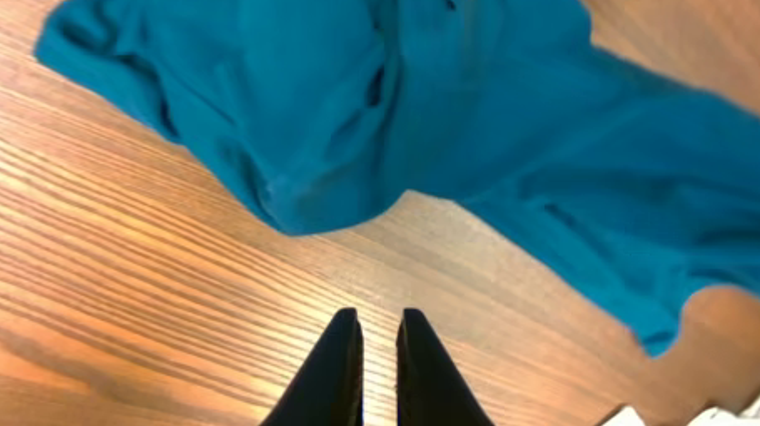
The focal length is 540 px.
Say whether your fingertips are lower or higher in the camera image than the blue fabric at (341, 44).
The fingertips are lower in the camera image.
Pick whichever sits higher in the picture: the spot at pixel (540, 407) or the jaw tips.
The jaw tips are higher in the picture.
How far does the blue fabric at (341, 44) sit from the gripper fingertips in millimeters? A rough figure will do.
Close to 229 millimeters.
